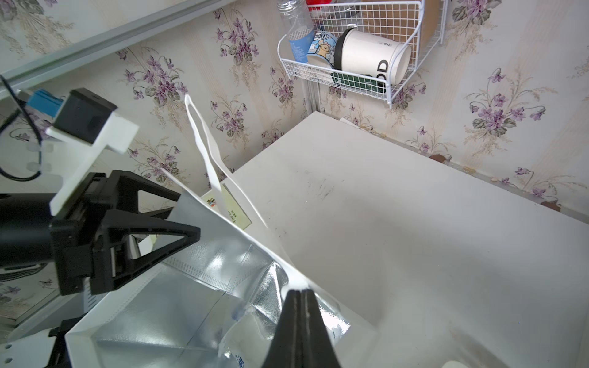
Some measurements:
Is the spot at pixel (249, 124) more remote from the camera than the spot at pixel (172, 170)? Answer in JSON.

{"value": true}

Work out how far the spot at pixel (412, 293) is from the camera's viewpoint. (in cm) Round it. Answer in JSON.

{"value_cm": 37}

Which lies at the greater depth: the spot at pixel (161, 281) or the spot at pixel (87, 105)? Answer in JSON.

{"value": "spot at pixel (161, 281)"}

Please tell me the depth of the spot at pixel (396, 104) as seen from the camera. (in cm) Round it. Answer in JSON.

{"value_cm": 59}

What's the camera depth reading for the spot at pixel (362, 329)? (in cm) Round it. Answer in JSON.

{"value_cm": 35}

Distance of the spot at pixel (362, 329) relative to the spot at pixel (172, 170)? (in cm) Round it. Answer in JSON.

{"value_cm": 60}

